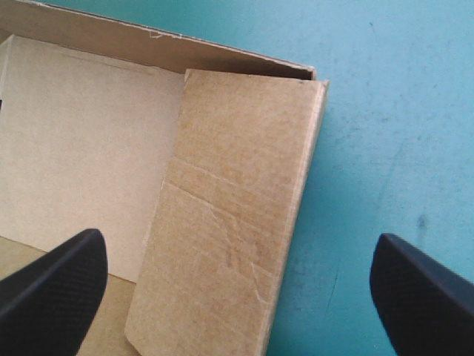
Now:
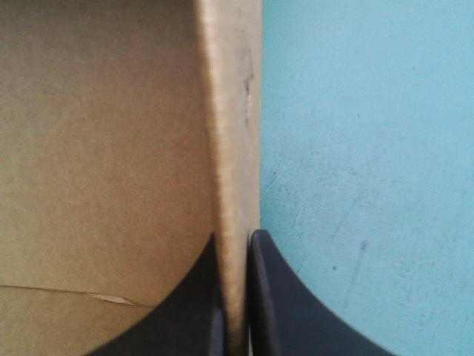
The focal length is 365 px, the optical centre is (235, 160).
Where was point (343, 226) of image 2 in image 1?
[384, 203]
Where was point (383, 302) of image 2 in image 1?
hidden
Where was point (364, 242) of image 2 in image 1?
[422, 217]
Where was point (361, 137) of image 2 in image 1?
[384, 58]
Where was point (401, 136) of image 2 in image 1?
[447, 37]
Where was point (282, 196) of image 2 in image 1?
hidden
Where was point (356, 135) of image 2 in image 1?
[375, 57]
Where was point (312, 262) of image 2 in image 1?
[352, 264]
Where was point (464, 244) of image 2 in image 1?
out of view
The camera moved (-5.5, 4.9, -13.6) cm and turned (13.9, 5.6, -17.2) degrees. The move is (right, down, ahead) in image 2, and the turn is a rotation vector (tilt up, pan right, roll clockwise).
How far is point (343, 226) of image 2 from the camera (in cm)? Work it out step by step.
Same point in image 1: (384, 203)
Lens distortion: small
Corrected for the turn = (384, 203) rotated by (-13.9, -5.6, 17.2) degrees = (320, 333)
Disparity in y = 333 - 226 = 107 px
Pixels from centre = 333 - 160 = 173 px
Depth = (focal length × move down - pixels from centre × move ahead) / disparity = (365 × 4.9 - 173 × (-13.6)) / 107 = (1788.5 - (-2352.8)) / 107 = 4141.3 / 107 = 38.7 cm
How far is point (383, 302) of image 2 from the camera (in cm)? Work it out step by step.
Same point in image 1: hidden, so can't triangulate
Estimated depth ≈ 36.3 cm
